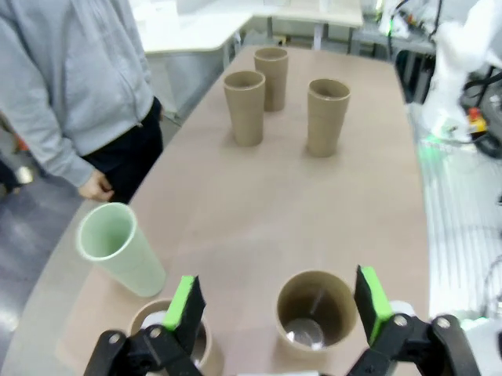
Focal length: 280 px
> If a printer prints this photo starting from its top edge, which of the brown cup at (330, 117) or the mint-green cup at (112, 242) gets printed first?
the brown cup
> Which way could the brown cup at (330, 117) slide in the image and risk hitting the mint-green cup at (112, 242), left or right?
left
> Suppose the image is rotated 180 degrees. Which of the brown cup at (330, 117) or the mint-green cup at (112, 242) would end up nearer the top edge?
the mint-green cup
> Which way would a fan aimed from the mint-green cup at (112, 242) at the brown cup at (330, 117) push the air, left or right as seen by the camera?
right
